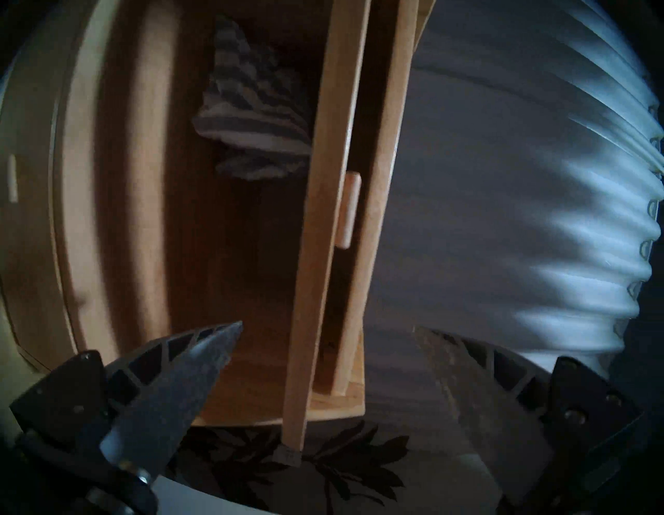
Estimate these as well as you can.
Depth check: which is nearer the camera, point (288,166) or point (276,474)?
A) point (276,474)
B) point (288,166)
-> B
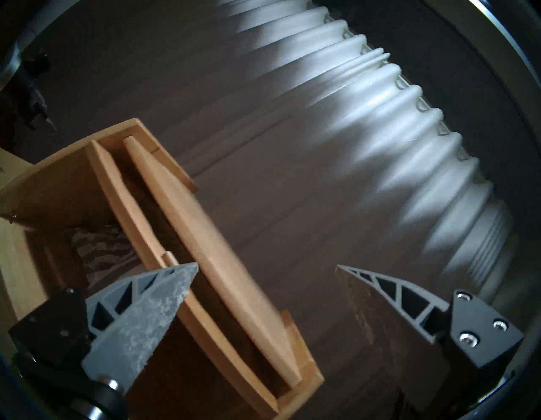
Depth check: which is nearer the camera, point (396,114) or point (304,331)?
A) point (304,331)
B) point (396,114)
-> A
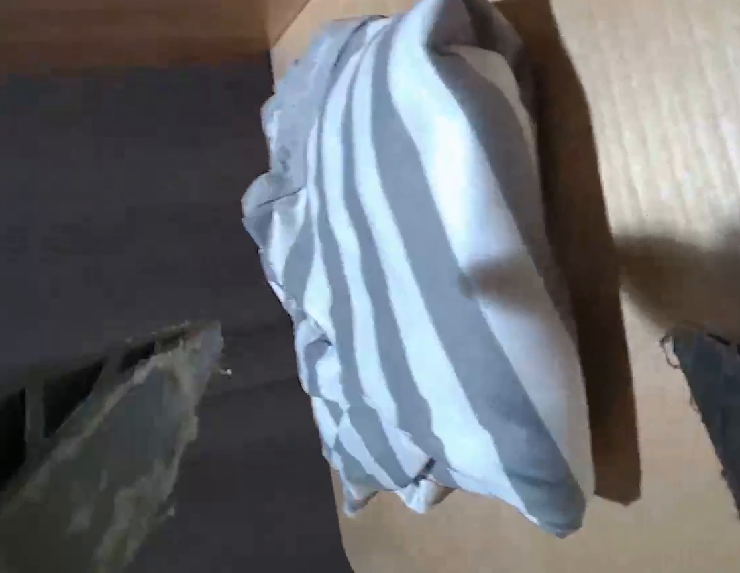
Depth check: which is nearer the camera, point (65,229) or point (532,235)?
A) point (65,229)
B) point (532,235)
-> B
